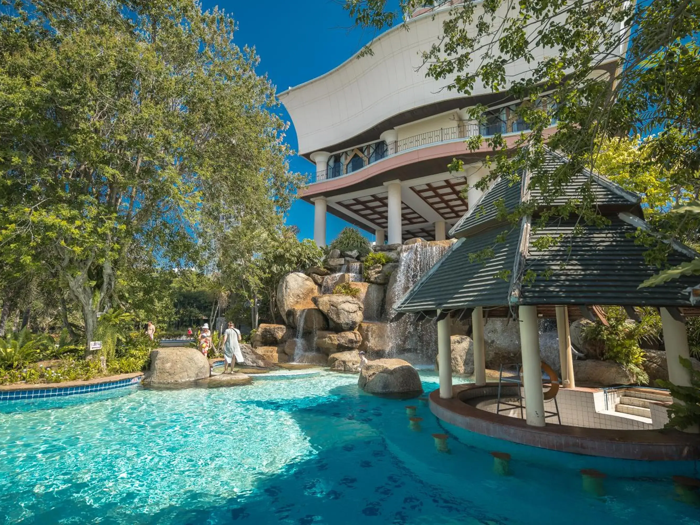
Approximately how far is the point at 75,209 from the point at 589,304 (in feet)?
42.0

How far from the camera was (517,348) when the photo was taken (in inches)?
601

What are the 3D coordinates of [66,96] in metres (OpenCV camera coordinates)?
(-7.90, -4.63, 10.91)

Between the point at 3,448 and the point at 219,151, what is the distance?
10525mm

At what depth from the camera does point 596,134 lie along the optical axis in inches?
199

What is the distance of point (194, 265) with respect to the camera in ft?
49.6

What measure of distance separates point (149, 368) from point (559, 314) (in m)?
13.3

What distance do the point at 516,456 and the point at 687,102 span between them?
6.19m

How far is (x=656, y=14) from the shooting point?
16.7 feet

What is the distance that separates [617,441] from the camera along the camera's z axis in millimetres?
5551

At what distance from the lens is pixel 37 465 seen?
20.3 ft

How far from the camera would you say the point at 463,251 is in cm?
906

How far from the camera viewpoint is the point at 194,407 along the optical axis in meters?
9.80

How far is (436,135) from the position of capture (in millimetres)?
29464

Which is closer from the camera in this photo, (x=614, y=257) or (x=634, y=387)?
(x=614, y=257)

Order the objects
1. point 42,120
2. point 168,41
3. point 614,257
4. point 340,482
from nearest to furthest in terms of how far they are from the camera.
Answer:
point 340,482, point 614,257, point 42,120, point 168,41

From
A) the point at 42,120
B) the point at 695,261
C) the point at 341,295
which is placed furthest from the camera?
the point at 341,295

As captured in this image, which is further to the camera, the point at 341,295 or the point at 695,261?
the point at 341,295

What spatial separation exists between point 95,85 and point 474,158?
603 inches

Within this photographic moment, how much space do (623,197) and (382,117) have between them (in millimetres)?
25595

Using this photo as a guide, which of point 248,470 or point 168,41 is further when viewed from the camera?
point 168,41

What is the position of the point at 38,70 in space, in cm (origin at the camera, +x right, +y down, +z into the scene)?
(-953, -588, 1197)

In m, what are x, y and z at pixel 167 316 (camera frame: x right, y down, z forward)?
(-10.69, 3.19, 22.79)
